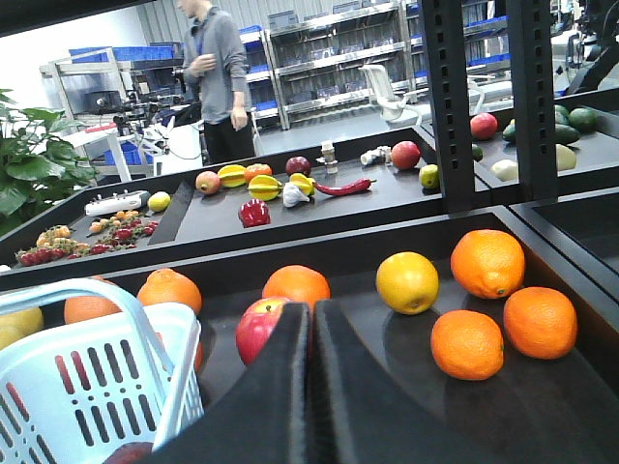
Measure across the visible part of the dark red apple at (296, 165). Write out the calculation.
Real span ≈ 7.7 cm
Opposite edges: (285, 165), (310, 165)
Apparent span = 310 - 285 = 25 px
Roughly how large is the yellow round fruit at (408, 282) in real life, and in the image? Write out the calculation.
Real span ≈ 8.4 cm
Opposite edges: (375, 282), (438, 282)
Apparent span = 438 - 375 = 63 px
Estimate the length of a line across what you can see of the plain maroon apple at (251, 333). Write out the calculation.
Real span ≈ 8.2 cm
Opposite edges: (239, 354), (273, 296)
Apparent span = √((273 - 239)² + (354 - 296)²) = 67 px
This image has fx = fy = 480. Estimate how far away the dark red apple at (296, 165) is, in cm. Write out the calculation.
Distance from the camera = focal length · real span / apparent span = 480 · 7.7 / 25 = 147.8 cm
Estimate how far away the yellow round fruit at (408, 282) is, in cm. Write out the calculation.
Distance from the camera = focal length · real span / apparent span = 480 · 8.4 / 63 = 64.0 cm
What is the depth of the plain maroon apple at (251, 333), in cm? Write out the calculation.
Distance from the camera = focal length · real span / apparent span = 480 · 8.2 / 67 = 58.7 cm
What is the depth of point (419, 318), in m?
0.659
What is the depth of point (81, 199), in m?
1.631
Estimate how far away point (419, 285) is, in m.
0.635
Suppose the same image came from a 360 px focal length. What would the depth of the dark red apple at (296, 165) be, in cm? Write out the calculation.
Distance from the camera = focal length · real span / apparent span = 360 · 7.7 / 25 = 110.9 cm
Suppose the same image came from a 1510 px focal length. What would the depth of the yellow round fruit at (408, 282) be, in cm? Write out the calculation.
Distance from the camera = focal length · real span / apparent span = 1510 · 8.4 / 63 = 201.3 cm
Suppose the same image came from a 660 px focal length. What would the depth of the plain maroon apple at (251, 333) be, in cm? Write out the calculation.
Distance from the camera = focal length · real span / apparent span = 660 · 8.2 / 67 = 80.8 cm
